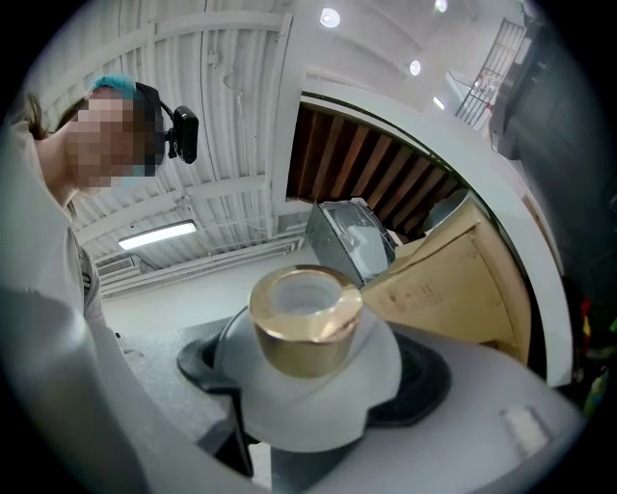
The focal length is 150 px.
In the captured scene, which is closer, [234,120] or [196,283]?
[234,120]

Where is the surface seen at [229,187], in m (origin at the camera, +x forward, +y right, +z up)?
(1.584, -0.975, 0.701)

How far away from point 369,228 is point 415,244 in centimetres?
51.1

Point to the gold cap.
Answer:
[305, 319]

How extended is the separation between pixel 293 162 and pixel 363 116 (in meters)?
1.103

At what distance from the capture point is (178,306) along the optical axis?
2.032 metres

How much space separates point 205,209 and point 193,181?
19.53 inches

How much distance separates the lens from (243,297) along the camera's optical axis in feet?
8.006

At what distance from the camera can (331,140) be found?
1476mm

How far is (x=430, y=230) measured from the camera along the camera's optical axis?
1005mm

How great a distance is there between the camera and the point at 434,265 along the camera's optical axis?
0.901ft

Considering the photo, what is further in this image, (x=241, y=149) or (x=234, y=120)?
(x=241, y=149)

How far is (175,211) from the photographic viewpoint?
158.8cm

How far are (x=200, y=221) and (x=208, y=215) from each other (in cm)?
17.7

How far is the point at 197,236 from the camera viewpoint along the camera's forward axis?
2.145 meters

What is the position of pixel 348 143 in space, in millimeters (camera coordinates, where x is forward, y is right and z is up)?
(1502, 461, 1214)

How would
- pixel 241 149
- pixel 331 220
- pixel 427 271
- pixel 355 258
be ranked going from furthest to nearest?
1. pixel 241 149
2. pixel 331 220
3. pixel 355 258
4. pixel 427 271

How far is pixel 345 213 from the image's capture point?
130.7 cm
